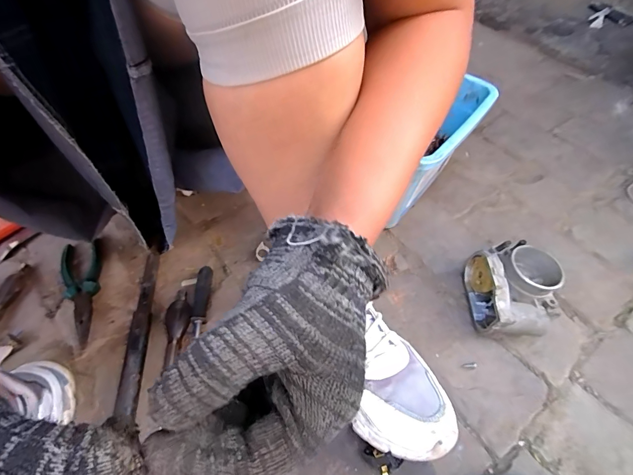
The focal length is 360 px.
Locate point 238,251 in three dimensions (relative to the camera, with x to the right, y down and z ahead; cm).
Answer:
(-12.6, 2.2, 55.6)

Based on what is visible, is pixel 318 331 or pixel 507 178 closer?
pixel 318 331

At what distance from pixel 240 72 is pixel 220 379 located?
0.166 metres

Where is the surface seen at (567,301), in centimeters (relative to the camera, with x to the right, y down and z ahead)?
(35.4, 9.2, 55.5)

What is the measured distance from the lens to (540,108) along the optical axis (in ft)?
2.871

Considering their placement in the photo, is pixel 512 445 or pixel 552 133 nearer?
pixel 512 445

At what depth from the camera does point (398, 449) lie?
322 millimetres

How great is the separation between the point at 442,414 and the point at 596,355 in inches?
12.36

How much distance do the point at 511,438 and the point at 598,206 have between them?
0.463 meters

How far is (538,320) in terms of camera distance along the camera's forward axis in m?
0.473

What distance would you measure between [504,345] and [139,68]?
0.522 meters

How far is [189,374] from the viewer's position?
134 millimetres

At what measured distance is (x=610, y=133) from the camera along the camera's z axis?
2.752 ft

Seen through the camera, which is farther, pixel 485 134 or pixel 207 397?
pixel 485 134

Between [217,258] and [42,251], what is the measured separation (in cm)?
28.0

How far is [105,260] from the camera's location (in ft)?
1.680

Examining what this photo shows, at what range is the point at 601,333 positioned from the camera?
52.8 centimetres

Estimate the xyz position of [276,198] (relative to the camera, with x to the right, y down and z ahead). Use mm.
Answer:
(-34, -31, 290)

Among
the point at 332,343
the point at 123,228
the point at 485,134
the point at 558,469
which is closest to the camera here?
the point at 332,343

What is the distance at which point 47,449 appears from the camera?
0.114 metres

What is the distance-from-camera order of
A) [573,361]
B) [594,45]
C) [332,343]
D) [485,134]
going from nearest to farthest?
[332,343] < [573,361] < [485,134] < [594,45]

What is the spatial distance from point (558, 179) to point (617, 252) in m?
0.160

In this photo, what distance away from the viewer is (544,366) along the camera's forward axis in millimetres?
483
